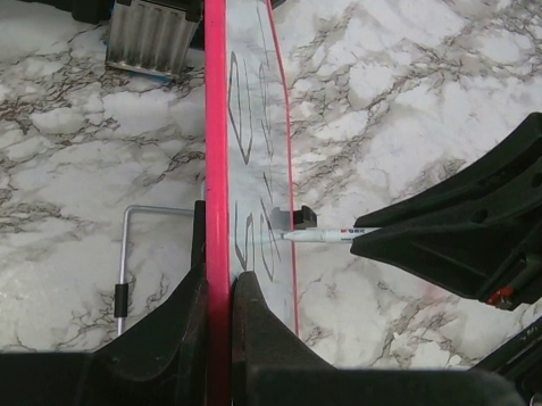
1. Tell me the distance from the viewpoint to pixel (434,256).
[1] 479 millimeters [2] 156 millimeters [3] 273 millimeters
3
2. Range to pixel (466,105)?
[1] 2160 millimeters [2] 1117 millimeters [3] 299 millimeters [4] 578 millimeters
4
3. Could you check which is nearer to the camera, pixel (431,162) or pixel (499,94)?
[1] pixel (431,162) [2] pixel (499,94)
1
4. Using depth, how far is pixel (528,270) from pixel (434,256)?
[1] 29 millimeters [2] 49 millimeters
2
5. In this image, which is closer: pixel (473,255) or pixel (274,398)?
[1] pixel (473,255) [2] pixel (274,398)
2
6. Give me the depth of pixel (528,270).
[1] 245 millimeters [2] 369 millimeters [3] 556 millimeters [4] 163 millimeters
1
7. Taking depth into account, what's the distance between pixel (466,105) and pixel (431,162)?
[1] 201 millimeters [2] 59 millimeters [3] 109 millimeters
3
